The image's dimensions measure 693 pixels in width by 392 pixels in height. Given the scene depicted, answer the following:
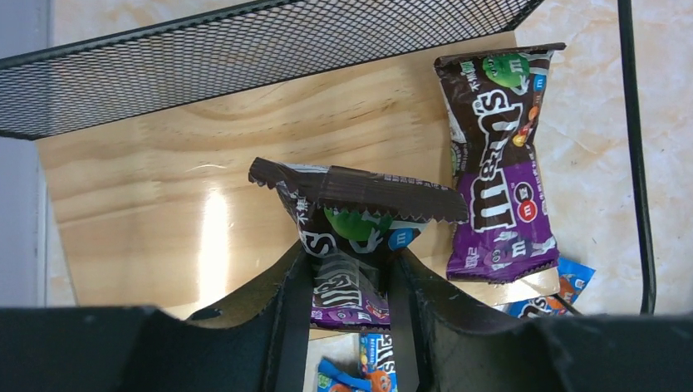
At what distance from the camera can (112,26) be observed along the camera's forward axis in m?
0.373

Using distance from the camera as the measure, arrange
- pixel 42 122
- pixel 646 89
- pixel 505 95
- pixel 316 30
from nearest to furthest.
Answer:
pixel 316 30 → pixel 505 95 → pixel 42 122 → pixel 646 89

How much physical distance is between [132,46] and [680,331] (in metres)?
0.162

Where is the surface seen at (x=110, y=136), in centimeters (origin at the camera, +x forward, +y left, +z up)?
(21.0, 13.8, 3.5)

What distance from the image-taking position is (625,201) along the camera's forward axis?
357 mm

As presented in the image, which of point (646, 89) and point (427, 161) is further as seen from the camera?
point (646, 89)

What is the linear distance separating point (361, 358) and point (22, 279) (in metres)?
0.399

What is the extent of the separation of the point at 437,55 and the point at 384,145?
0.189 ft

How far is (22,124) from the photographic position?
0.189 m

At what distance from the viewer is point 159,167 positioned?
21.0 centimetres

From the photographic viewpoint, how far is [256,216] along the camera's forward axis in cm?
20.9

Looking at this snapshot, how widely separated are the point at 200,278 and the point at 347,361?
23.3 centimetres

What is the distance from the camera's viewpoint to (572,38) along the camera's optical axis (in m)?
0.349

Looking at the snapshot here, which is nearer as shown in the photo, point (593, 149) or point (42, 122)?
point (42, 122)

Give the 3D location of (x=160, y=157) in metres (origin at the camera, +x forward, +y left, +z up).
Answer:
(0.209, 0.108, 0.022)

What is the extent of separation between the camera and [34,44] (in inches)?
15.57

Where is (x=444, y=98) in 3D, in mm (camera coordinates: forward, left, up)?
(178, -49, 49)

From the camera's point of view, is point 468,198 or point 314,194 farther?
point 468,198

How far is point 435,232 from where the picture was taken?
0.657 feet

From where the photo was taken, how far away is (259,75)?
0.607 ft

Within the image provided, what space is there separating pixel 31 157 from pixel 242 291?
1.524 feet

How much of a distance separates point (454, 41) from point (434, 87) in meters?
0.027

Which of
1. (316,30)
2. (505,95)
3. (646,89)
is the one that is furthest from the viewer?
(646,89)
